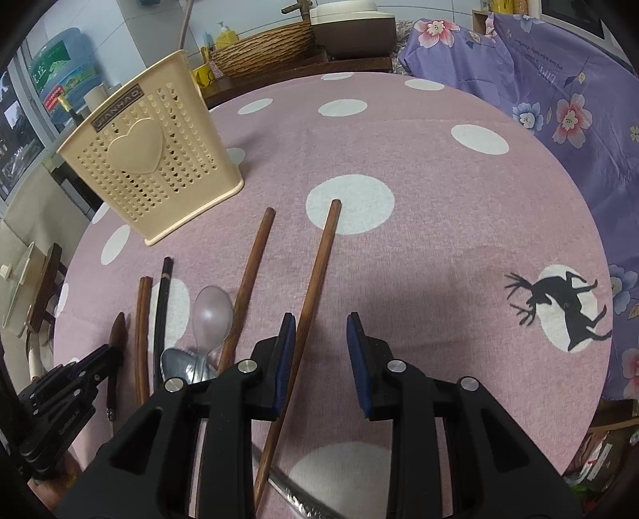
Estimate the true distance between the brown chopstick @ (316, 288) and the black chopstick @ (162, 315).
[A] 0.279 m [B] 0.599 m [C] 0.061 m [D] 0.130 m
D
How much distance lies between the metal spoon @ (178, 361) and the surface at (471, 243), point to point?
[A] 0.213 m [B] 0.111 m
A
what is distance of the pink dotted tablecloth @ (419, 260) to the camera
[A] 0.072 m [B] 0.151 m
B
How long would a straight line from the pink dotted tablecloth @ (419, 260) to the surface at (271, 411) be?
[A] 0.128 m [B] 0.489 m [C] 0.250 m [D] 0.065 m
A
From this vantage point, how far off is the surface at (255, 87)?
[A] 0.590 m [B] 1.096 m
A
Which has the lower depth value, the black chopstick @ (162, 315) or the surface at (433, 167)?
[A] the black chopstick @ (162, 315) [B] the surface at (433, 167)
A
